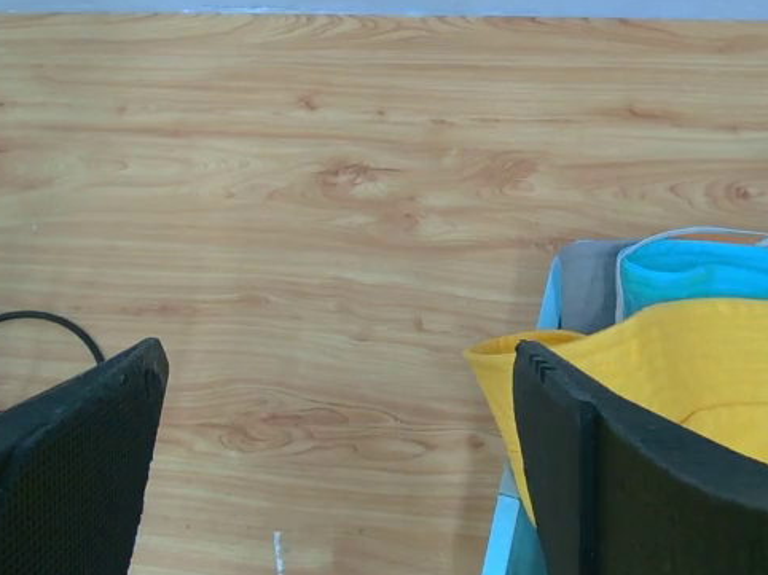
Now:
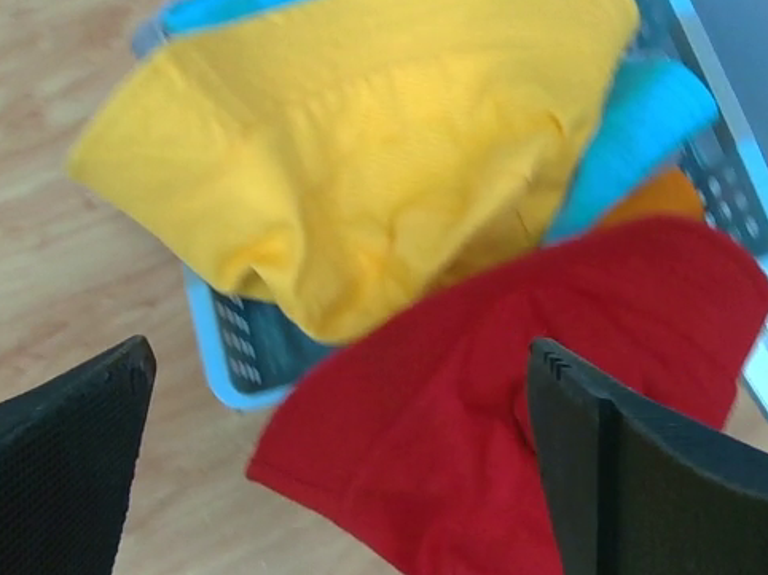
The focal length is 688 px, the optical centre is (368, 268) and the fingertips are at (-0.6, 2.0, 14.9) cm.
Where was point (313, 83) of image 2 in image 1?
[732, 393]
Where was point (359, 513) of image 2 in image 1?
out of view
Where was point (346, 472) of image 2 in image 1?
out of view
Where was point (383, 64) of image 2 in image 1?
out of view
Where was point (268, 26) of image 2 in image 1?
[713, 312]
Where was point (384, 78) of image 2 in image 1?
out of view
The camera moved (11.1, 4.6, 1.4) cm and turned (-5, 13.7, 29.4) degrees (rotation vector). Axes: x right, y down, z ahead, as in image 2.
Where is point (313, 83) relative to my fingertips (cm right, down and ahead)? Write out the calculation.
Match in image 1: (732, 393)
Lens distortion: small
Without the rotation = (732, 393) rotated by (5, -13.7, -29.4) degrees = (546, 189)
Shift in x = 546 - 313 = 233 px
Pixels from centre = 546 - 368 = 178 px
Depth = (focal length * move right - pixels from centre * move ahead) / shift = (688 * 11.1 - 178 * 1.4) / 233 = (7636.8 - 249.2) / 233 = 7387.6 / 233 = 31.7 cm
Right of the camera = (x - centre x) * depth / focal length = (313 - 368) * 31.7 / 688 = -2.5 cm
Down from the camera = (y - centre y) * depth / focal length = (83 - 268) * 31.7 / 688 = -8.5 cm
From the fingertips = (right, down, depth) - fingertips = (-2.5, -8.5, 31.7) - (-0.6, 2.0, 14.9) = (-1.9, -10.5, 16.8) cm
Between the fingers? no
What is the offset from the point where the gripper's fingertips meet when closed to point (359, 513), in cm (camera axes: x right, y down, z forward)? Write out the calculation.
Match in image 1: out of view, so can't triangulate
Depth ~ 33.4 cm
Right of the camera = (x - centre x) * depth / focal length = (359 - 368) * 33.4 / 688 = -0.4 cm
Down from the camera = (y - centre y) * depth / focal length = (513 - 268) * 33.4 / 688 = 11.9 cm
From the fingertips = (right, down, depth) - fingertips = (-0.4, 11.9, 33.4) - (-0.6, 2.0, 14.9) = (0.2, 9.9, 18.5) cm
Between the fingers? no
